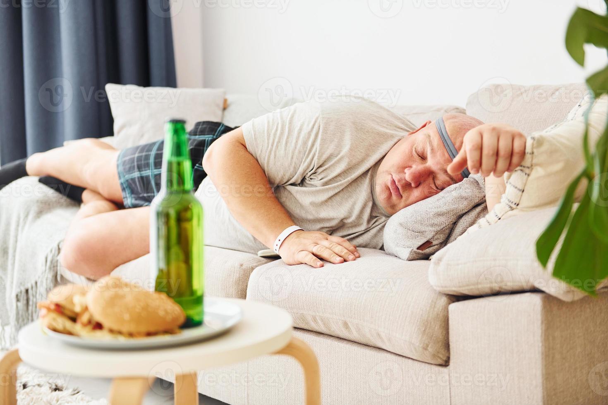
Seen from the camera, the beige throw pillow near (156,108) lies at a depth of 3.6 metres.
Tip to tip, the beige throw pillow near (156,108) measures about 0.4 metres.
